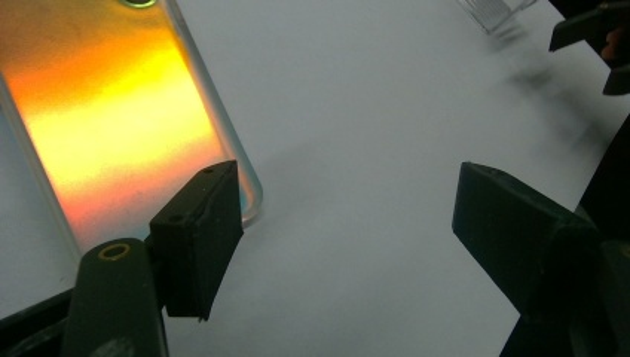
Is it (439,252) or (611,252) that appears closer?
(611,252)

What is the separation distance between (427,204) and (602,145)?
0.925ft

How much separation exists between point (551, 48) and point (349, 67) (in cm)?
22.1

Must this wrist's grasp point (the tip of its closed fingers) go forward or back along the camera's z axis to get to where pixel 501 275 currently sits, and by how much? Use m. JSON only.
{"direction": "back", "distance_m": 0.030}

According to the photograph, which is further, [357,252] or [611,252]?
[357,252]

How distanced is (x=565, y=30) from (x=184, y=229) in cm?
36.7

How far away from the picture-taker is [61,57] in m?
0.14

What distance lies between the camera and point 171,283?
0.07m

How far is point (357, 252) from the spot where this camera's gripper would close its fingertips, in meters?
0.06

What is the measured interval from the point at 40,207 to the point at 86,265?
8.2 cm

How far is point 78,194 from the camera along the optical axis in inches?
4.90

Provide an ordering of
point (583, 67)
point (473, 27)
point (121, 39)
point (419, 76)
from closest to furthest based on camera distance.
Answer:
point (121, 39)
point (419, 76)
point (473, 27)
point (583, 67)

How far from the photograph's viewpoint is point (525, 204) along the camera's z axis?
7.6 cm

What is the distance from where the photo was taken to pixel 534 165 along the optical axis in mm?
273

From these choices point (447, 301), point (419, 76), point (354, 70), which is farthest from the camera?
point (419, 76)

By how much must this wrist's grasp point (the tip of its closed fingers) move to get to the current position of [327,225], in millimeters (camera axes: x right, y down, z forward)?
(-3, 16, 52)

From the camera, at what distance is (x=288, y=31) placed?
0.21 metres

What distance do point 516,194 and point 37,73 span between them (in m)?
0.18

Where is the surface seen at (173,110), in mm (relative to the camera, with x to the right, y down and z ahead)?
(-68, -32, 154)

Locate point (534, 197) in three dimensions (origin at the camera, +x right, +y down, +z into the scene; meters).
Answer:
(0.053, 0.004, 0.077)

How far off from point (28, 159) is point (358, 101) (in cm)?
17.0

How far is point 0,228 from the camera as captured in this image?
0.363ft

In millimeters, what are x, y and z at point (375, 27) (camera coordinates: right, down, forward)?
(47, -120, 254)

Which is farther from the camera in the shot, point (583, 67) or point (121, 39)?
point (583, 67)

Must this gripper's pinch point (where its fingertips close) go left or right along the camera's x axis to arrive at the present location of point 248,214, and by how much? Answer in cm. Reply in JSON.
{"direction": "left", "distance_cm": 4.0}

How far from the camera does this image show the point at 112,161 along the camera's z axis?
0.439 feet

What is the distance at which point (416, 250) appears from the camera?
184 mm
